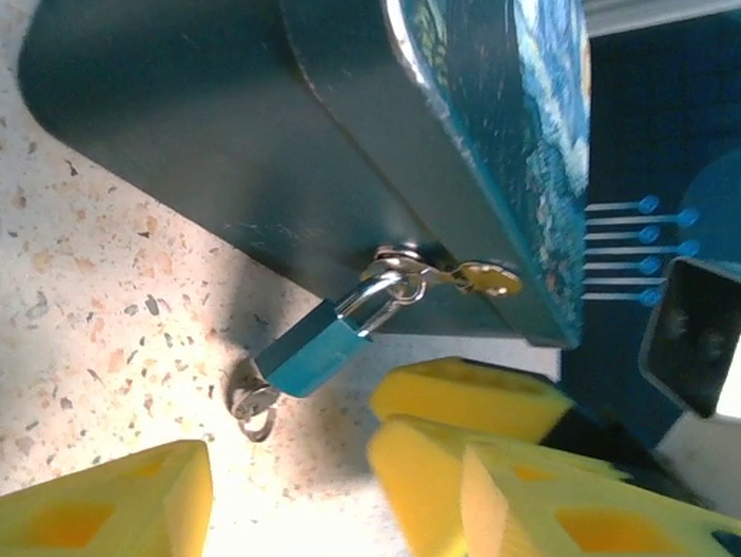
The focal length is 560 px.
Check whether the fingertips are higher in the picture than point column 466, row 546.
Yes.

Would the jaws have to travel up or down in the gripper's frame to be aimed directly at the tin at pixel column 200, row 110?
up

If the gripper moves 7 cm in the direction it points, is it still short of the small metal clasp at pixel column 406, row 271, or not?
No.

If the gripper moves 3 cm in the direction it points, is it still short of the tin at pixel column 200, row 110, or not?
No.

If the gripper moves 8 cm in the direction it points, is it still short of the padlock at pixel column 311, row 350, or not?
No.

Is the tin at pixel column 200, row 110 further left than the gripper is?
Yes.

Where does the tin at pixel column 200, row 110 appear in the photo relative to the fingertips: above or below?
Above.

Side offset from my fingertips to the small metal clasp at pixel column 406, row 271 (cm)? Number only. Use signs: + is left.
-1.7

